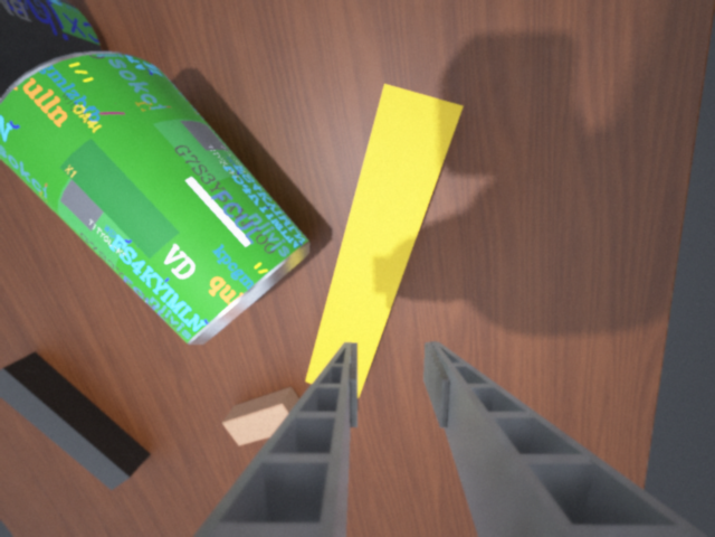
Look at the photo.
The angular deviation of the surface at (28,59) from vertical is 0 deg.
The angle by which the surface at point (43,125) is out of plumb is 75 deg.
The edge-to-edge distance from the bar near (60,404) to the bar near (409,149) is 197 millimeters.
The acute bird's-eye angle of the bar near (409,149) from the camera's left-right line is 74 deg.
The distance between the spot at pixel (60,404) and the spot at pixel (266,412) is 183 millimeters.
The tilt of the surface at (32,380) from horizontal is 90 deg.
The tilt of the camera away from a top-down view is 22 deg.
